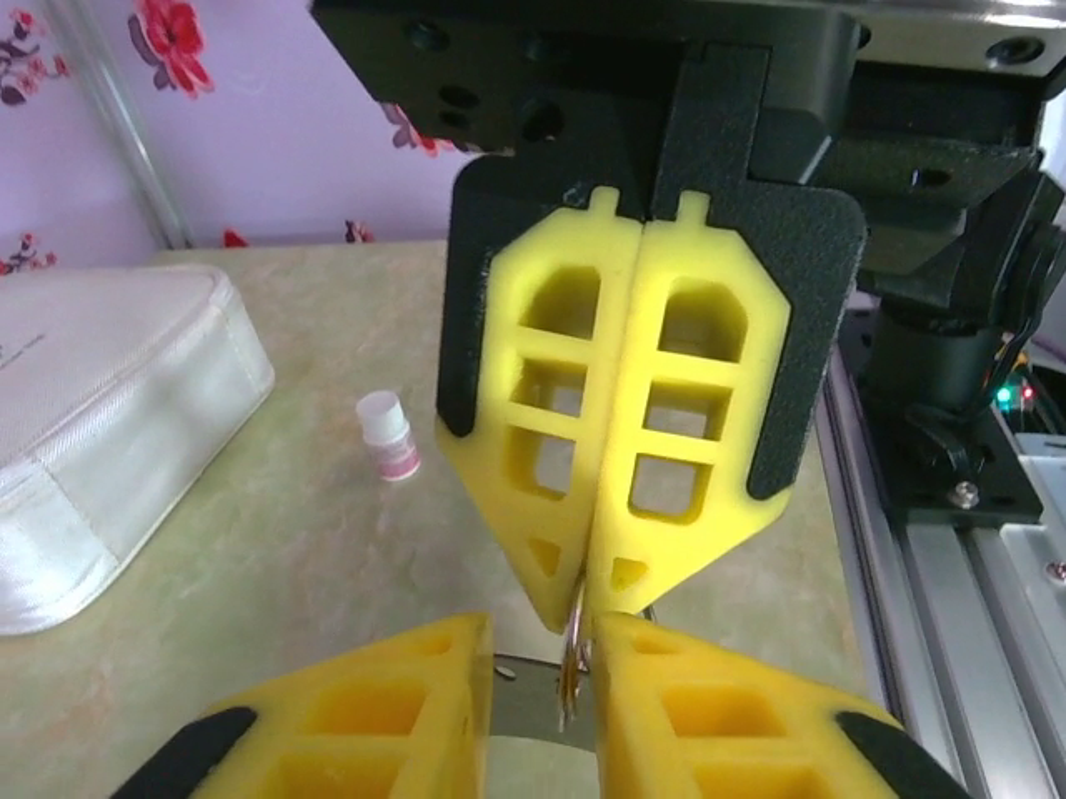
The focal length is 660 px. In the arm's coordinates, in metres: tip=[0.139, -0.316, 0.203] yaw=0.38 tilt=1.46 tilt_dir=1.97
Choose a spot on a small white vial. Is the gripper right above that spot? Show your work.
Small white vial: pixel (387, 428)
Spot straight below the gripper: (541, 608)
Offset right in the image ≈ -0.113 m
Offset up in the image ≈ 0.239 m
Image right, in the arm's axes = (cos(yaw), sin(yaw)) = (cos(0.38), sin(0.38)) = (0.929, 0.371)
Image up, in the arm's axes = (-sin(yaw), cos(yaw)) = (-0.371, 0.929)
Move = offset right · image right + offset up · image up = -0.113 · (0.929, 0.371) + 0.239 · (-0.371, 0.929) = (-0.194, 0.180) m
Target = tip + move = (0.139, -0.316) + (-0.194, 0.180) = (-0.055, -0.136) m
Length of the move = √((-0.194)² + 0.180²) = 0.265 m
Lined up (within 0.02 m)? 0.265 ≥ 0.02, so no
